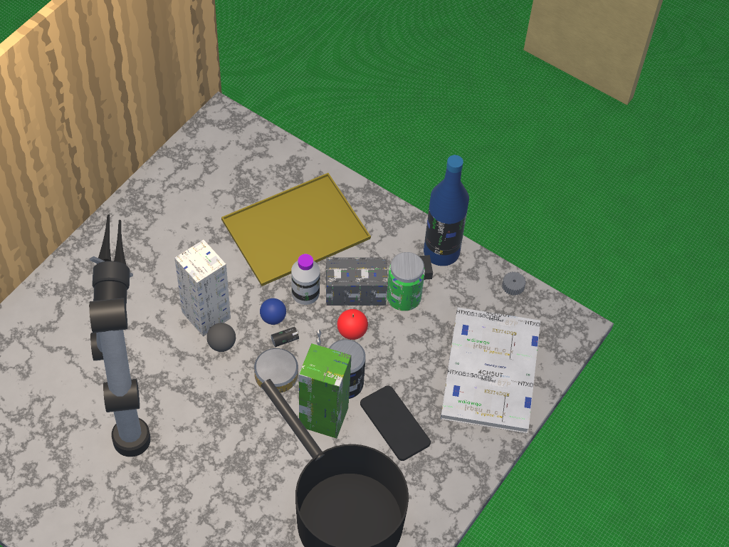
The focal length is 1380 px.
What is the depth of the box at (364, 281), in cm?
273.7
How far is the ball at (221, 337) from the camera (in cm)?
261.7
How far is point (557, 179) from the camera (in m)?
4.006
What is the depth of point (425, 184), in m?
3.978
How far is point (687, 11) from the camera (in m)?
4.397
